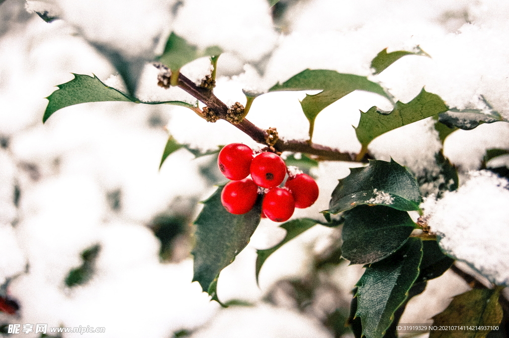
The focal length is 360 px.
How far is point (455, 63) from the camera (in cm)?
8.7
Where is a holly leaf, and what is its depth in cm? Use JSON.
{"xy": [92, 94], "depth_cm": 7.7}
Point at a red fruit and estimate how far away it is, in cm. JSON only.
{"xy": [235, 161], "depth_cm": 8.8}
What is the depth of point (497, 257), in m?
0.071
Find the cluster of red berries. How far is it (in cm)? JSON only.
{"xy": [265, 178], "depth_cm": 8.6}
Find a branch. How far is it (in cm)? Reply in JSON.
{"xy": [257, 131], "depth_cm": 9.0}
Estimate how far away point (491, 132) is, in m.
0.107
